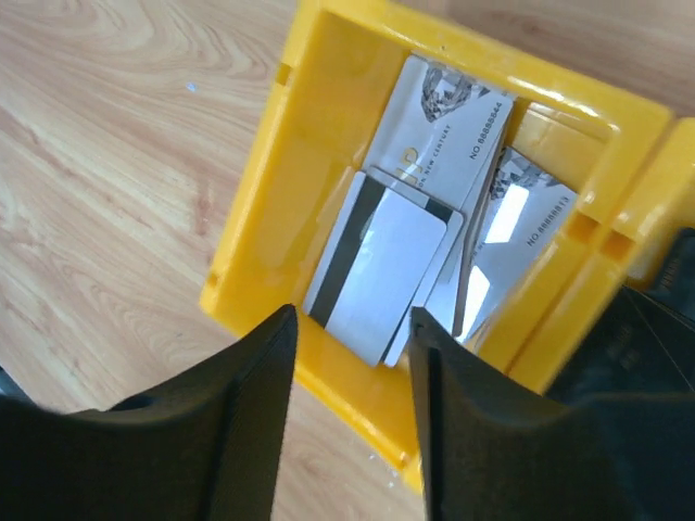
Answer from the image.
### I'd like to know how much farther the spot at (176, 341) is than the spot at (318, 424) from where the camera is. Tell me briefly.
Looks like 6.1 centimetres.

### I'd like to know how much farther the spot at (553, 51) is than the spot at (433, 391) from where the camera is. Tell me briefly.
Looks like 9.9 centimetres.

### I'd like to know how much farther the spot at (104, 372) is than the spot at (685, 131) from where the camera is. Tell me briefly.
Looks like 29.8 centimetres.

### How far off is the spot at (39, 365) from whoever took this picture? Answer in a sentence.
The depth is 46.1 centimetres.

